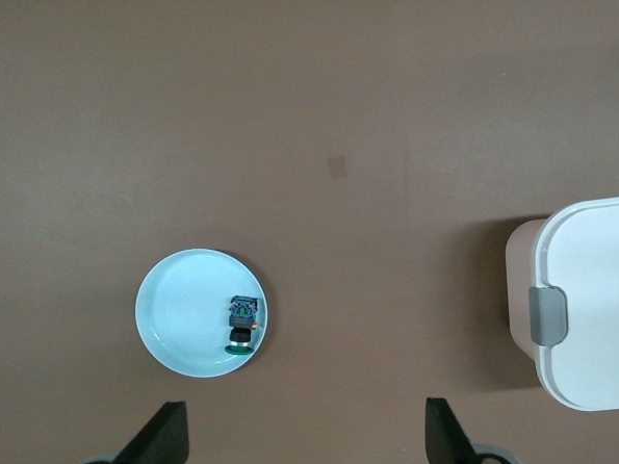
**Question:** Robot, how far up or down in your own frame do you need to shift to line up with the white container @ (584, 265)?
[A] down 27 mm
[B] up 27 mm
**Answer:** B

**Question:** Do we move right or left to line up with the white container @ (584, 265)?
[A] right
[B] left
**Answer:** A

**Question:** How much does the wrist need to advance for the fingertips to be even with the white container @ (584, 265)?
[A] 472 mm
[B] 267 mm
**Answer:** B

